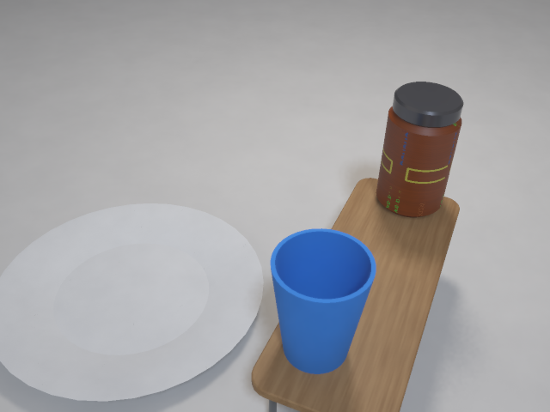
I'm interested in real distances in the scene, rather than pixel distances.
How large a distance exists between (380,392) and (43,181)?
50.7cm

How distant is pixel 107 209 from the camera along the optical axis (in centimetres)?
65.4

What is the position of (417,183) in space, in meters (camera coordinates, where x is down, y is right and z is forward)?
(-0.020, 0.126, 0.507)

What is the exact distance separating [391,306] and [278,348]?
3.86 inches

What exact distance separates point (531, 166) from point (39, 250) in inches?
24.17

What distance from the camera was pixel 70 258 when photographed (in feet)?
1.983

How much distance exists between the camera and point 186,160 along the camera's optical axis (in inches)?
29.93

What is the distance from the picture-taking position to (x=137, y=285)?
0.581 meters

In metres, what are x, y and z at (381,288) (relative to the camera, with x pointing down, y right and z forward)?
(0.067, 0.086, 0.467)

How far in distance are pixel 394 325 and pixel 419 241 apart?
0.339 feet

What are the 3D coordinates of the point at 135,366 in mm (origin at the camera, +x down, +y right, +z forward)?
(136, -118, 500)

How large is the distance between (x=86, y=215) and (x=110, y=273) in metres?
0.088

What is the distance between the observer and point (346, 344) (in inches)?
15.33

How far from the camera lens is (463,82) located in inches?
37.65

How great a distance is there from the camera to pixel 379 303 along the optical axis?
0.455 m

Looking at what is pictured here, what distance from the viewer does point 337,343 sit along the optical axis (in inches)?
14.91

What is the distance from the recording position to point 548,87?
3.121ft

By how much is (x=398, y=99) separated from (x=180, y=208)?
28.8 centimetres
